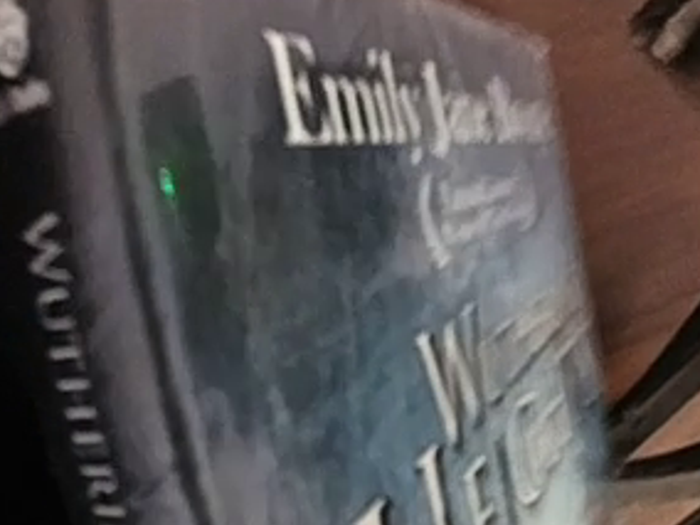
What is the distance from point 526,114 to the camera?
0.556ft

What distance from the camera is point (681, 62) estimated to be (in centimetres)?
12.8

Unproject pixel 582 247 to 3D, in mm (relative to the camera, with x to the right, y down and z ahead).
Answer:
(62, -4, 215)

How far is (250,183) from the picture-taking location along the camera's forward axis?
0.075 m

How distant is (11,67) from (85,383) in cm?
2.4

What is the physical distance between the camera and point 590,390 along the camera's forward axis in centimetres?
18.2

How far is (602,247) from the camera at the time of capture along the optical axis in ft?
0.720

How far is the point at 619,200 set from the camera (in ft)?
0.737

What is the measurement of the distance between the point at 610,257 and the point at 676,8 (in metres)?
0.105

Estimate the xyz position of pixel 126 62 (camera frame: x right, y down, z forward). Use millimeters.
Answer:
(-17, -15, 61)

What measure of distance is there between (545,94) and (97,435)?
0.156 m

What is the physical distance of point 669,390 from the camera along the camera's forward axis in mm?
188

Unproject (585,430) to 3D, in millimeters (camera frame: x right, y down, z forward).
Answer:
(51, 36, 172)

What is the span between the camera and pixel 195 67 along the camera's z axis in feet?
0.227

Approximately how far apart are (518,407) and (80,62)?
0.096 metres

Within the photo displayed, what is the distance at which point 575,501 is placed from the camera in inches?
6.13
